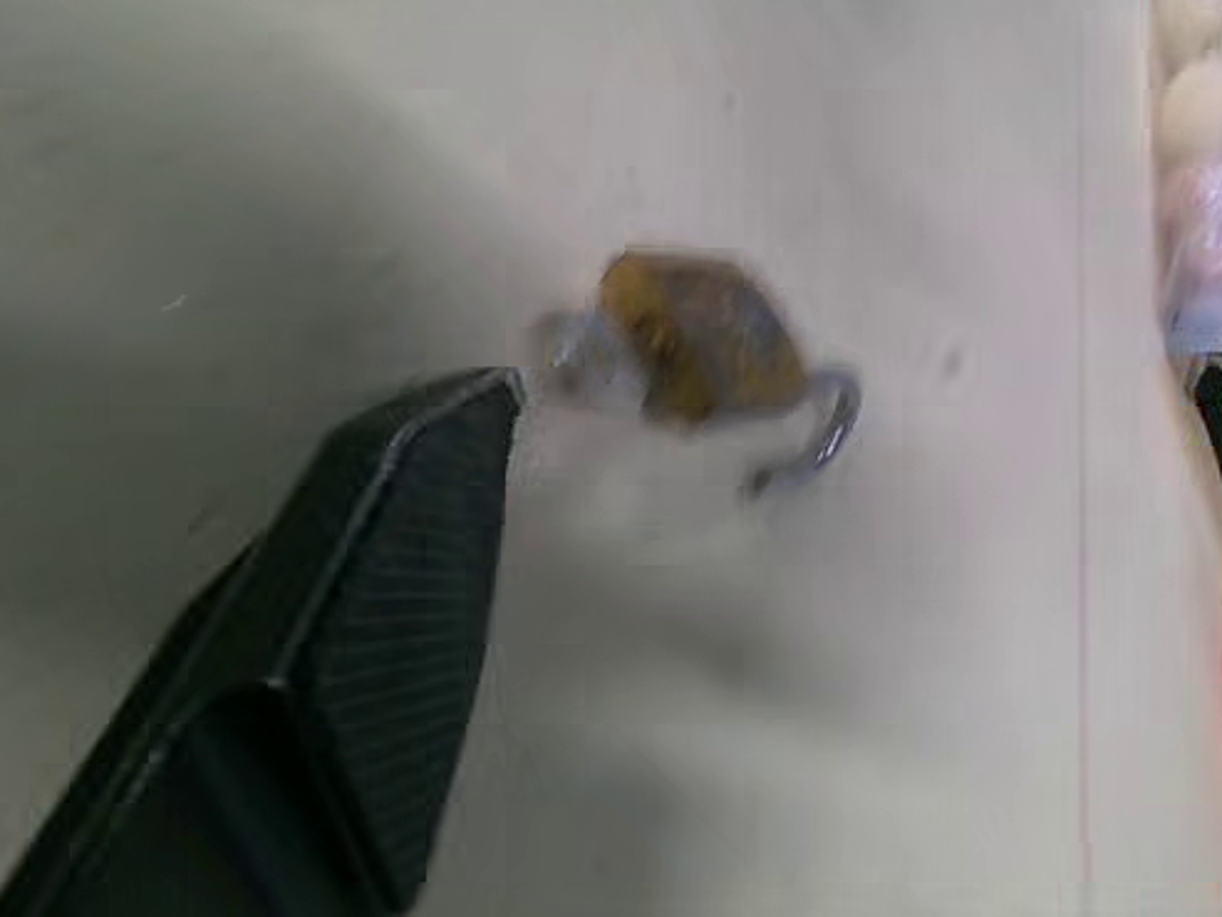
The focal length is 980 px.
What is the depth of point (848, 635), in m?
0.163
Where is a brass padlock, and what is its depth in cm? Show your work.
Location: (680, 340)
Edges: (674, 423), (748, 278)
Apparent size = sqrt((748 - 674)^2 + (423 - 278)^2) = 163 px
Real size: about 2.1 cm
Depth = focal length * real size / apparent size = 980 * 2.1 / 163 = 12.6 cm
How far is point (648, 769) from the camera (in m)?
0.116
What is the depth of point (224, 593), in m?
0.061
